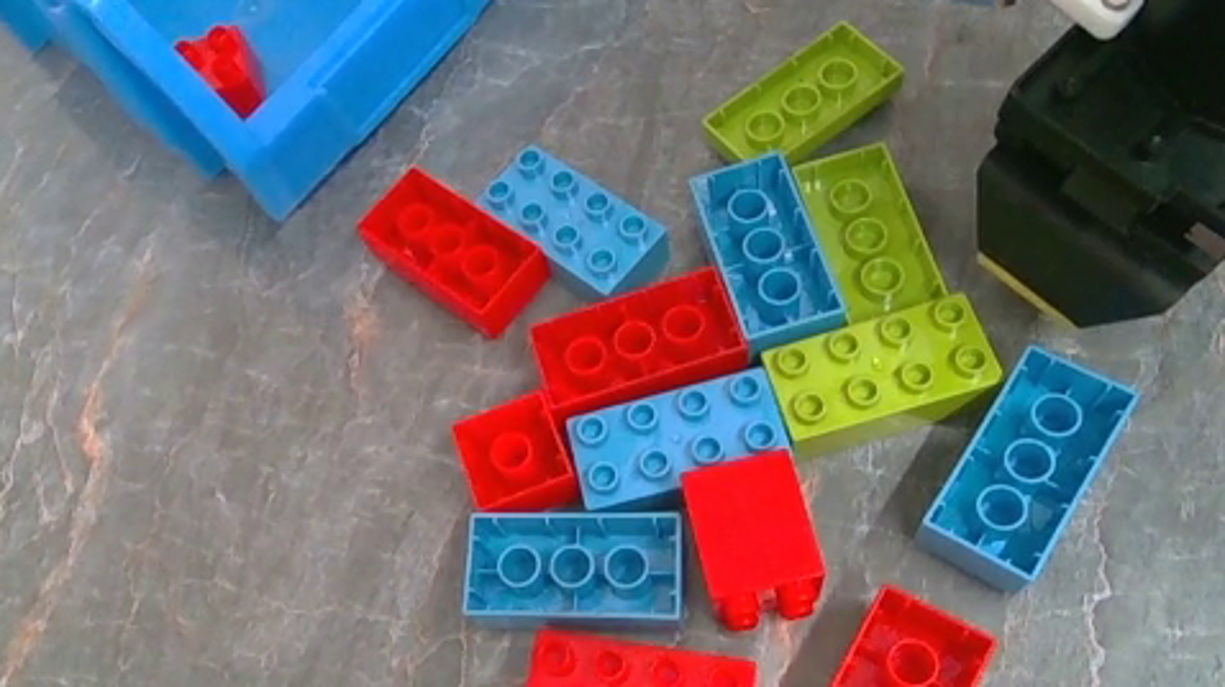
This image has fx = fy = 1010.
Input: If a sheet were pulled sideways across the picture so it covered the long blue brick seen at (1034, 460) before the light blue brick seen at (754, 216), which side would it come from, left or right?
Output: right
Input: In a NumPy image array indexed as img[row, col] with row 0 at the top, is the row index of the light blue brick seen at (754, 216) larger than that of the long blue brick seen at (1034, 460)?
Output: no
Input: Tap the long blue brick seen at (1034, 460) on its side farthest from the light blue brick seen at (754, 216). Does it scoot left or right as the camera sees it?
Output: left
